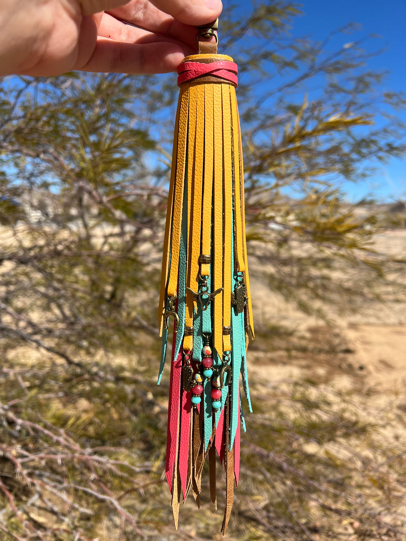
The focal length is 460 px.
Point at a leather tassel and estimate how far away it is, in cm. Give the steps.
Pixel: (207, 279)
Edge pixels: (211, 25), (222, 533)
Size in the image = √((222 - 211)² + (533 - 25)²) = 508 px
Physical size ≈ 26.3 cm
Distance from the camera = focal length × physical size / size in the image = 460 × 26.3 / 508 = 23.8 cm
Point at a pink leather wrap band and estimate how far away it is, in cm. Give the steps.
Pixel: (208, 69)
Edge pixels: (177, 72), (238, 70)
Size in the image = √((238 - 177)² + (72 - 70)²) = 61 px
Physical size ≈ 3.1 cm
Distance from the camera = focal length × physical size / size in the image = 460 × 3.1 / 61 = 23.4 cm
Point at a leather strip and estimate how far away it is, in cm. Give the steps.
Pixel: (218, 221)
Edge pixels: (216, 85), (220, 357)
Size in the image = √((220 - 216)² + (357 - 85)²) = 272 px
Physical size ≈ 14.0 cm
Distance from the camera = focal length × physical size / size in the image = 460 × 14.0 / 272 = 23.7 cm
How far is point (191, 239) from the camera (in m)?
0.24
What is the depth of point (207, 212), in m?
0.24
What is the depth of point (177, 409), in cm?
24.0
